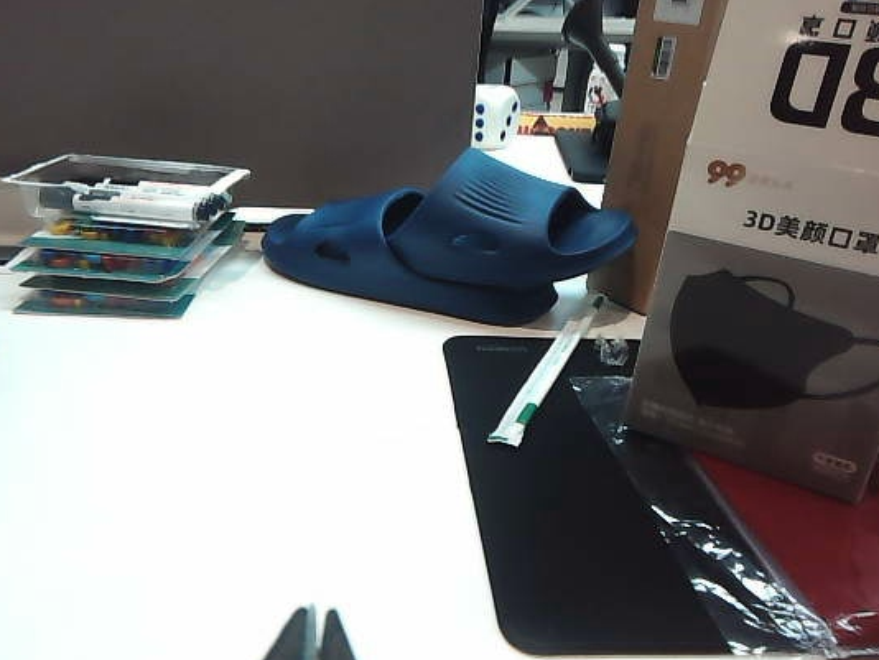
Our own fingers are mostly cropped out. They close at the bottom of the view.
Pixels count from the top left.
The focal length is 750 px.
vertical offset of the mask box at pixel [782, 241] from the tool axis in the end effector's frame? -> down 6.8 cm
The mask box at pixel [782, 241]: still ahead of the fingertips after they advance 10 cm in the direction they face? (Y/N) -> Y
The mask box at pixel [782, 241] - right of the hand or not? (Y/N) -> Y
